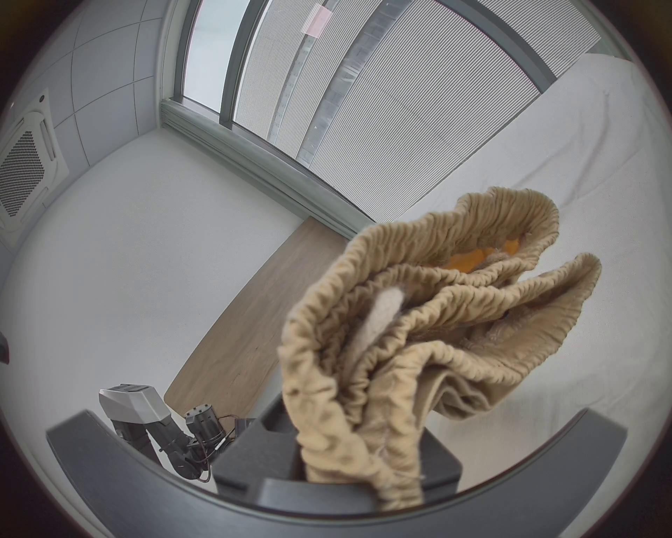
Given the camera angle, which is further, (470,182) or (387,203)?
(387,203)

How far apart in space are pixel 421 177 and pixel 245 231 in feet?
3.815

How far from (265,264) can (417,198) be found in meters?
1.017

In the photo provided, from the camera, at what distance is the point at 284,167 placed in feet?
3.698

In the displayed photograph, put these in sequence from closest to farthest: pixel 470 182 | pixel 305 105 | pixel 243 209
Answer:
pixel 470 182 < pixel 305 105 < pixel 243 209

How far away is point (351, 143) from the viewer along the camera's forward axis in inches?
37.77

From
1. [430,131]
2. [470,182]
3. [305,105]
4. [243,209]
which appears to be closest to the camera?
[470,182]

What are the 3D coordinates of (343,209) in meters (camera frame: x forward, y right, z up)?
(1.217, 0.059, 0.419)

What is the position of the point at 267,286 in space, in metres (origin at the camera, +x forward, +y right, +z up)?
(1.010, -0.391, -0.095)

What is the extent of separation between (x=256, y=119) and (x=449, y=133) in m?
1.320

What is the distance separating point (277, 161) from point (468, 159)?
1.149m

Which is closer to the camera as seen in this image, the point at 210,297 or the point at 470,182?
the point at 470,182

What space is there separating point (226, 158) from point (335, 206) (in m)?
0.990

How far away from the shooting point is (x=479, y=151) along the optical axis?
0.586 meters

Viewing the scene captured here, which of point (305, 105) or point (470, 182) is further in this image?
point (305, 105)

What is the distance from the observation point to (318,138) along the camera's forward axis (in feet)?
3.343

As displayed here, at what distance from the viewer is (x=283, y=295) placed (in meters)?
1.026

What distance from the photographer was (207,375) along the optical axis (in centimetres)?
68.4

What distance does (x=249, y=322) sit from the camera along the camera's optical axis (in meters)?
0.882

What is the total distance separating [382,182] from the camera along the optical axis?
1.056 metres

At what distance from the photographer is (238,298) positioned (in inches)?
36.01

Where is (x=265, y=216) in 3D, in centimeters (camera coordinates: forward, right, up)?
(126.4, -51.3, 39.2)

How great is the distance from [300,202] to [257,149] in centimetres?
51.1
